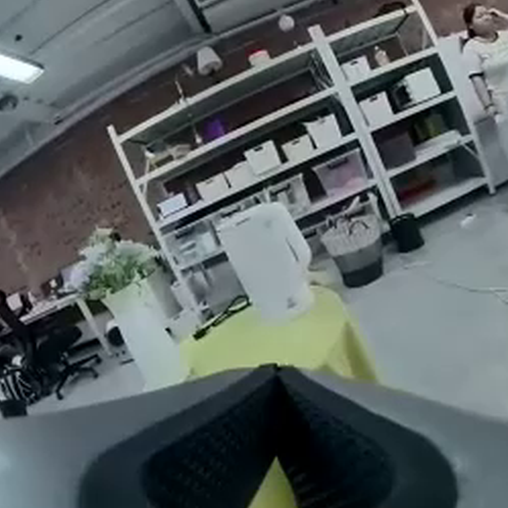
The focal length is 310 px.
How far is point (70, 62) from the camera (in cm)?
246.5
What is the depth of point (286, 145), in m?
2.47
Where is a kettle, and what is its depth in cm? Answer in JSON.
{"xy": [266, 258], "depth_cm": 63.9}
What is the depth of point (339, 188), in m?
2.52
